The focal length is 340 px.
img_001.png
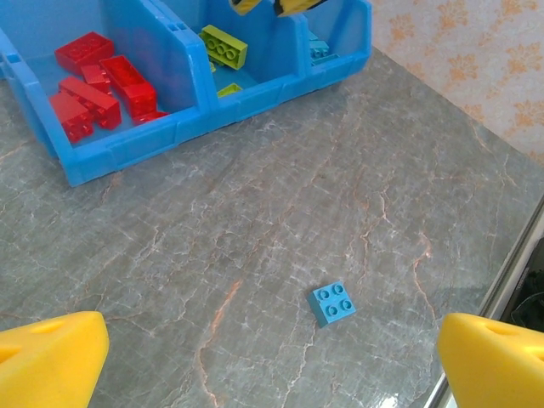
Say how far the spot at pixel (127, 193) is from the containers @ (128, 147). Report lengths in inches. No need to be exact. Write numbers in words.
Two inches
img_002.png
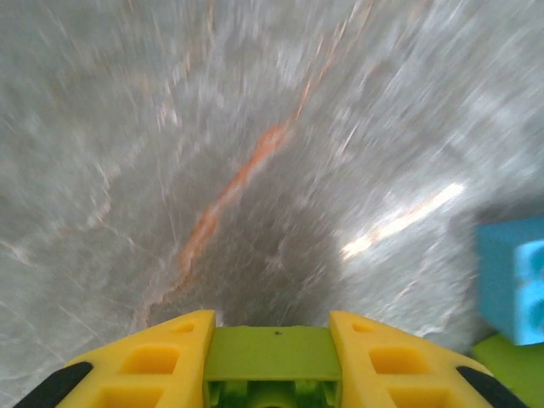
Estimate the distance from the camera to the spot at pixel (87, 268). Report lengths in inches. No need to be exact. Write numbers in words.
Four inches
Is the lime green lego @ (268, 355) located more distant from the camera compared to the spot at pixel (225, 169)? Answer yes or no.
No
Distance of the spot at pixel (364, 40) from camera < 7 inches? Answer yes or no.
Yes
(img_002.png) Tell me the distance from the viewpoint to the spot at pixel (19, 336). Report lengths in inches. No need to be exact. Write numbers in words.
Four inches
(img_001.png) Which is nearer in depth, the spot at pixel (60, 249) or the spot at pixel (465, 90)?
The spot at pixel (60, 249)
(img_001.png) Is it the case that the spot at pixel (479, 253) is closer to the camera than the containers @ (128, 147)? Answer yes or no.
No
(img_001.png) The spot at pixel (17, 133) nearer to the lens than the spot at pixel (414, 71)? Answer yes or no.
Yes
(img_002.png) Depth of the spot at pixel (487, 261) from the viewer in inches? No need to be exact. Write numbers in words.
Four inches
